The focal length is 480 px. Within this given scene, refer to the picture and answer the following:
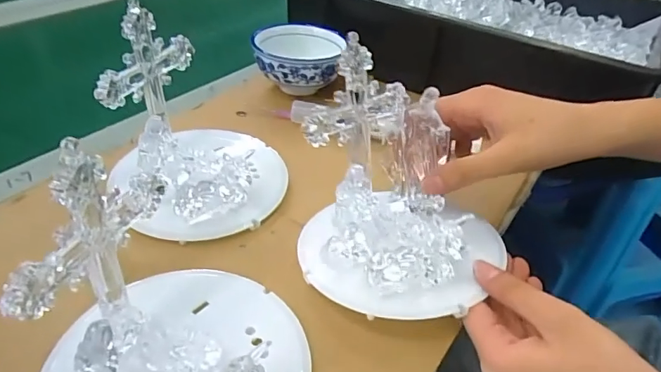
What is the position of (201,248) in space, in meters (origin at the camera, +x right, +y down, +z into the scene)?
(-0.086, 0.041, 0.318)

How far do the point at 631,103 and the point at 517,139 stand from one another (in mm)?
83

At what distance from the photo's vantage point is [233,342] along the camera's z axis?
256mm

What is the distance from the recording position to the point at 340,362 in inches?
10.14

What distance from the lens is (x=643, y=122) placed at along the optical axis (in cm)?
29.5

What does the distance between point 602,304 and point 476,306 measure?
103.5cm

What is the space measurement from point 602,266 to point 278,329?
1074 millimetres

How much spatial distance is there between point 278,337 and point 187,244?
0.098m

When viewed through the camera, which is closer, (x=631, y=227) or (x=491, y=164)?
(x=491, y=164)

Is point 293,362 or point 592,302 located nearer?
point 293,362

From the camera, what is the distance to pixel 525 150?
11.71 inches

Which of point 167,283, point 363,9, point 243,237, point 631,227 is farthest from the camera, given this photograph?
point 631,227

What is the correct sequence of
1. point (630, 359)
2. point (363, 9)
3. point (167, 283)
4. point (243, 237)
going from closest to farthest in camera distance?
point (630, 359) → point (167, 283) → point (243, 237) → point (363, 9)

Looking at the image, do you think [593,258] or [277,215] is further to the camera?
[593,258]

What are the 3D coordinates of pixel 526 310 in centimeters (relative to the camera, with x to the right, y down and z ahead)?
(10.1, 6.4, 24.6)

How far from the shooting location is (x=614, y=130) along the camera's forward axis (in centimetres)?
29.1

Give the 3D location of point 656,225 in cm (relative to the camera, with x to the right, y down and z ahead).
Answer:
(75.5, 9.0, 110.6)

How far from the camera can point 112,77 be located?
304 mm

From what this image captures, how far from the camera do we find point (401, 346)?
268 mm

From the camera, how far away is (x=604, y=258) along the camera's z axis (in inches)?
43.45

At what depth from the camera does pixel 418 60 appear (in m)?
0.496

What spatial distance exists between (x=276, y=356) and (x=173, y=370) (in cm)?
5.3

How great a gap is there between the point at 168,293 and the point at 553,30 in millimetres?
562
